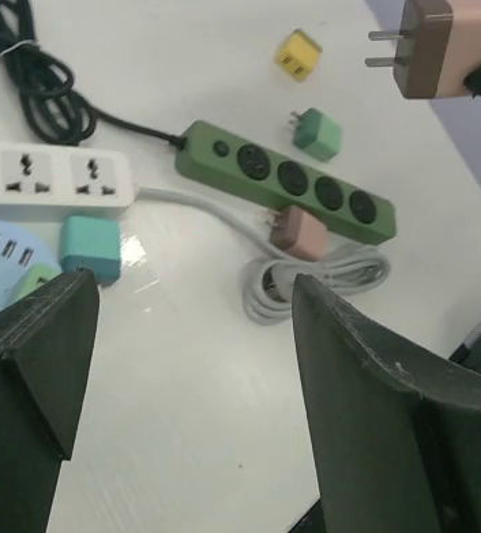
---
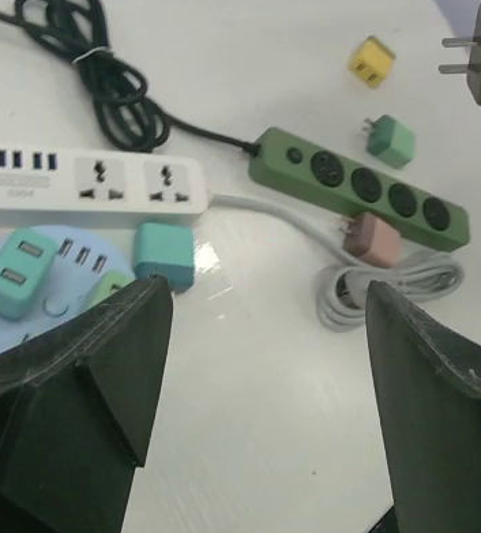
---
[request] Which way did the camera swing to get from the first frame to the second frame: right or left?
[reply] Left
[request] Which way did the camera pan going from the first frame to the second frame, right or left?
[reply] Left
